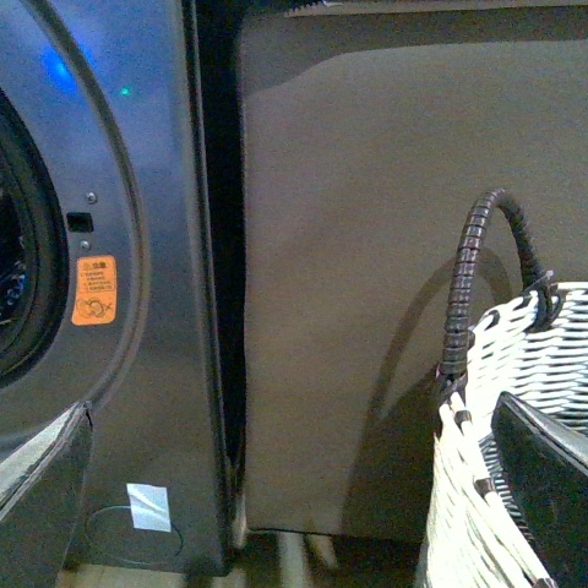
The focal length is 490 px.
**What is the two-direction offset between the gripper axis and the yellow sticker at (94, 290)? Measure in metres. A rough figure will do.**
Move 0.12 metres left and 0.12 metres down.

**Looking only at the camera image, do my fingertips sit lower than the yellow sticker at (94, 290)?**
Yes.

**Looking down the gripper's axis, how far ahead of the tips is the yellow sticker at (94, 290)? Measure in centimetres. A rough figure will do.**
I'd say 26 centimetres.

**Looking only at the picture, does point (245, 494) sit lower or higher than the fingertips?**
Point (245, 494) is lower in the picture.

